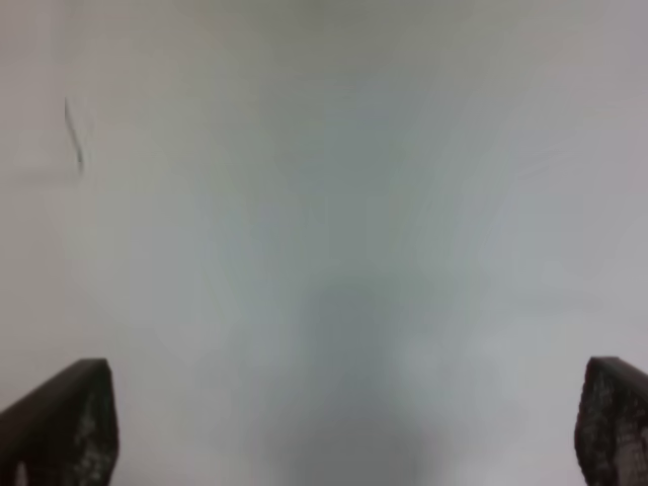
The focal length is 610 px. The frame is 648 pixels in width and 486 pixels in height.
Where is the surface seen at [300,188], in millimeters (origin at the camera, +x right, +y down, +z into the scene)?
(-11, -29, 298)

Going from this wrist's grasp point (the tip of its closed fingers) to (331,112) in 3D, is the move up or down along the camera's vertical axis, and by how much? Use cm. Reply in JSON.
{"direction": "up", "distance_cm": 9.4}

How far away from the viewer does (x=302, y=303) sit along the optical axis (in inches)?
12.39

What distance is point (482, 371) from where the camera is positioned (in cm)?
31.6

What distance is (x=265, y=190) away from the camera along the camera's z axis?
0.300m

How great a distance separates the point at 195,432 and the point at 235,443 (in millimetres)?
23

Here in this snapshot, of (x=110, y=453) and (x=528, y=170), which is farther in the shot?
(x=528, y=170)

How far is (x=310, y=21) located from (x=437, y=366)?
180mm

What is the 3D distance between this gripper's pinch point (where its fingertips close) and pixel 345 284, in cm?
19.0

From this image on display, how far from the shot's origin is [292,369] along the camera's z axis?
0.326 metres

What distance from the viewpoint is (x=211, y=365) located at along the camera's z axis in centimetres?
33.0

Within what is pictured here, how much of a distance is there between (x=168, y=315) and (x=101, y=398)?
21.4cm

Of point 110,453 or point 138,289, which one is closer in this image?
point 110,453

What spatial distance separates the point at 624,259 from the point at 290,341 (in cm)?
16.9

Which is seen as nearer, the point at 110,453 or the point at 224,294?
the point at 110,453

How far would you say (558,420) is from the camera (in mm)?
319

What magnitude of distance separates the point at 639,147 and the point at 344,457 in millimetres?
215

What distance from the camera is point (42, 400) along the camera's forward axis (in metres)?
0.099

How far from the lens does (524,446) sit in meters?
0.324

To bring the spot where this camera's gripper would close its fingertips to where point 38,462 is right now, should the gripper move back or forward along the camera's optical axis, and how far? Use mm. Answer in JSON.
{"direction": "back", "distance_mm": 27}

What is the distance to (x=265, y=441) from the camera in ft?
1.114

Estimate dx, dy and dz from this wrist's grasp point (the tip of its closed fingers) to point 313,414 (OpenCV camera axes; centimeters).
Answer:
(-0.9, 6.1, 21.3)

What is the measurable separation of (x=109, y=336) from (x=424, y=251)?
17.4cm

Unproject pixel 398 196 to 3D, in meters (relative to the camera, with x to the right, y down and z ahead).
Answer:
(0.037, -0.024, 0.295)

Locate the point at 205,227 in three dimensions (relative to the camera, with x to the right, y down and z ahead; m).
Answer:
(-0.059, -0.010, 0.308)
